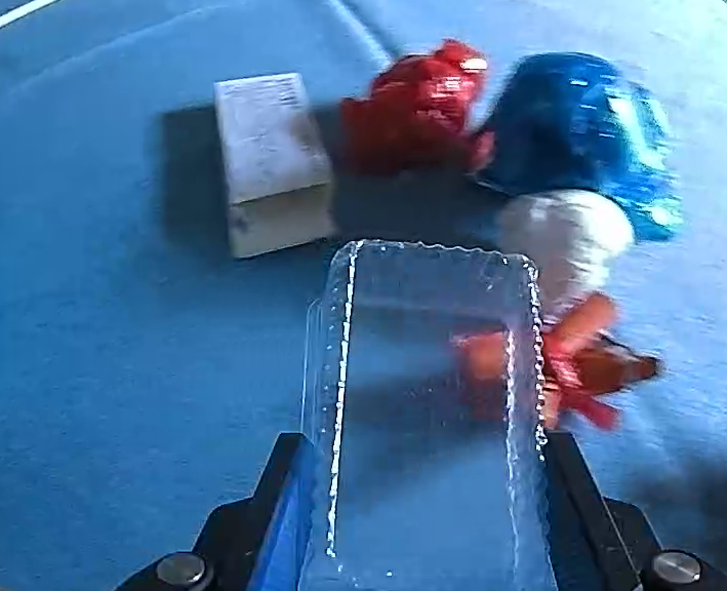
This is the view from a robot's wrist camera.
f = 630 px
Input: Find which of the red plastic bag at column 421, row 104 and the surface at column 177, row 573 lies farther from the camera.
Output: The red plastic bag at column 421, row 104
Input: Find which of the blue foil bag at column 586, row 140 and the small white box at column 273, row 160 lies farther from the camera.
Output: The small white box
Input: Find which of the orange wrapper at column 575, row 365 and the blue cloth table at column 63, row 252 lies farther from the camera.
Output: The blue cloth table
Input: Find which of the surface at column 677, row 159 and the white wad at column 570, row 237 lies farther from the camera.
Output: The surface at column 677, row 159
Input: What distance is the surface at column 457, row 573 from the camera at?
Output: ~96 millimeters
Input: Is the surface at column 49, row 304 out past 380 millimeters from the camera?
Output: No
